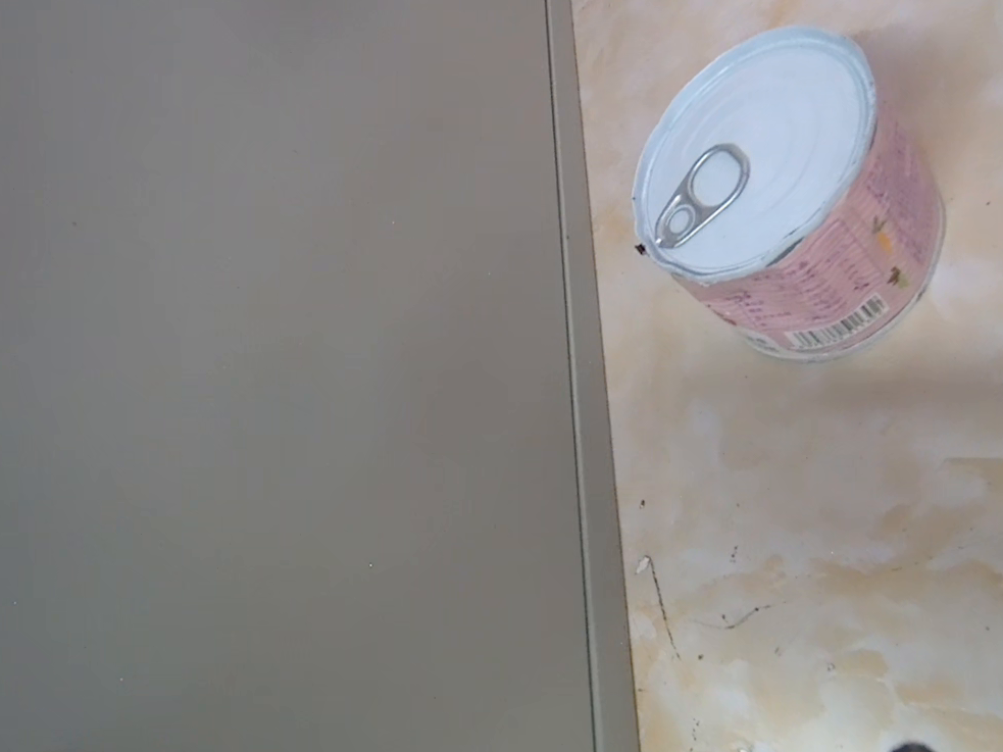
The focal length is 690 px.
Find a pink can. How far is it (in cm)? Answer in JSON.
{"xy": [788, 203], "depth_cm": 18.2}
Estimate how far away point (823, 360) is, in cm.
22.5
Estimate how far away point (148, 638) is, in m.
0.132
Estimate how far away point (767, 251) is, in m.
0.182
